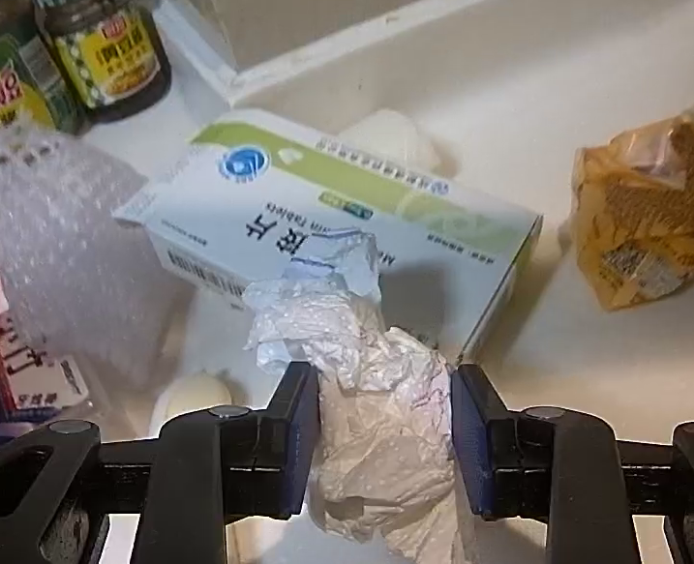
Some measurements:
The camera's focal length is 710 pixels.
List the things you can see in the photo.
There is a white and green box, a crumpled tissue between gripper jaws, bubble wrap, jars with yellow labels, and an orange-brown packet.
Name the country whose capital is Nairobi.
Kenya
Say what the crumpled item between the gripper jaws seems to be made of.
Thin tissue paper
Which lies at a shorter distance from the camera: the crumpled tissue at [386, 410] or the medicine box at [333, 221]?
The crumpled tissue.
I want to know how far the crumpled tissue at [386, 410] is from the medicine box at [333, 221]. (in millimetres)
123 millimeters.
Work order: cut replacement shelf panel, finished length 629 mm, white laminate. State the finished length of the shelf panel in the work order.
The finished length of the shelf panel is 629 mm.
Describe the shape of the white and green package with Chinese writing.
A flat rectangular box
